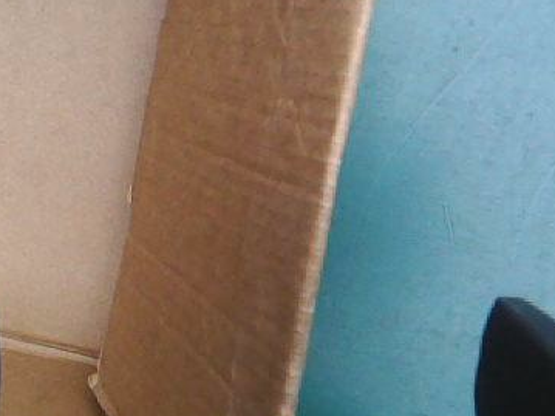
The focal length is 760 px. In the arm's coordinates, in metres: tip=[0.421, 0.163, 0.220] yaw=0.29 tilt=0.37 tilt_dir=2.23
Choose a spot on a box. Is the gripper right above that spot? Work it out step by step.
Box: pixel (240, 167)
Spot straight below the gripper: (256, 306)
Error right in the picture ≈ -0.007 m
Error up in the picture ≈ 0.026 m
Picture right, in the arm's axes = (cos(yaw), sin(yaw)) = (cos(0.29), sin(0.29)) = (0.958, 0.286)
Picture up, in the arm's axes = (-sin(yaw), cos(yaw)) = (-0.286, 0.958)
Move = error right * picture right + error up * picture up = -0.007 * (0.958, 0.286) + 0.026 * (-0.286, 0.958) = (-0.014, 0.023) m
Goal = tip + move = (0.421, 0.163) + (-0.014, 0.023) = (0.407, 0.186) m
Distance to move = sqrt((-0.014)^2 + 0.023^2) = 0.027 m
Lined up (within 0.02 m)? 0.027 >= 0.02, so no
